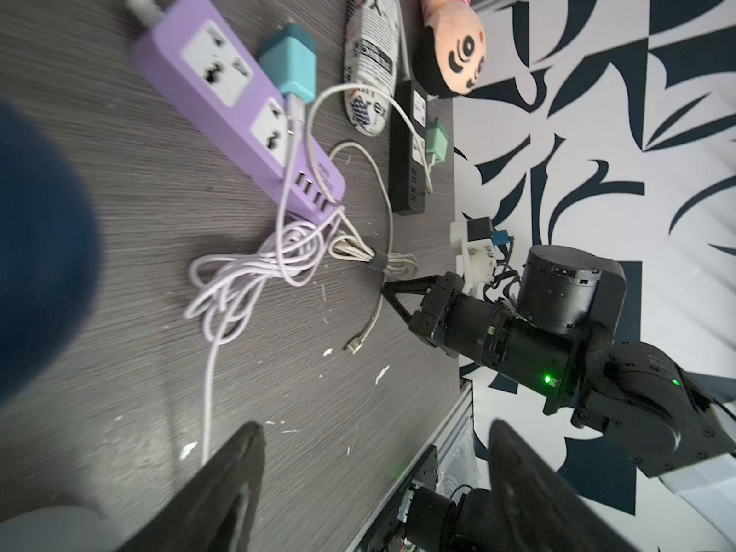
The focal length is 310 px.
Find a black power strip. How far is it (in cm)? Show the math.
Location: (405, 167)
Edges: (406, 214), (408, 80)
Size in pixels = √((408 - 406)² + (214 - 80)²) = 134 px
Physical size ≈ 16.2 cm
Distance = focal length × physical size / size in pixels = 310 × 16.2 / 134 = 37.5 cm
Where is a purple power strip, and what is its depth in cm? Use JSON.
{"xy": [193, 60], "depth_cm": 17.3}
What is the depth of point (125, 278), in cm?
17.3
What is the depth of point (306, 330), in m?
0.29
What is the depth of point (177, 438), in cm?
19.7
